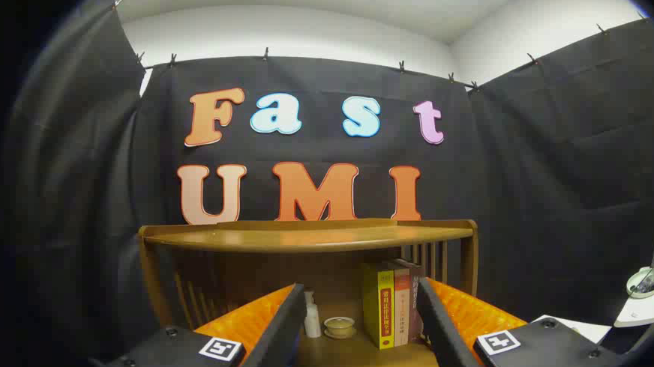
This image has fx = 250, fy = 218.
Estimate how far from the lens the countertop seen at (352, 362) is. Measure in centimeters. 46 centimeters
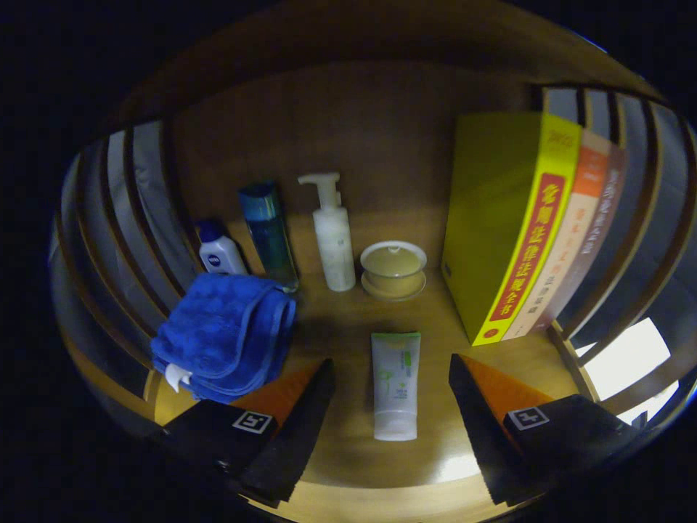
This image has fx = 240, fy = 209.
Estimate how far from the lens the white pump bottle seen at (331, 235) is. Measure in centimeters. 31 centimeters
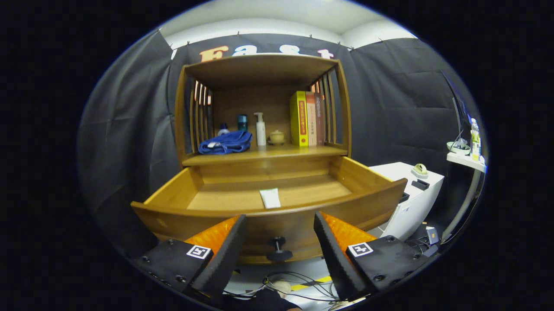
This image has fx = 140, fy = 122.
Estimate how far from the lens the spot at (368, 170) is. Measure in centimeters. 32 centimeters
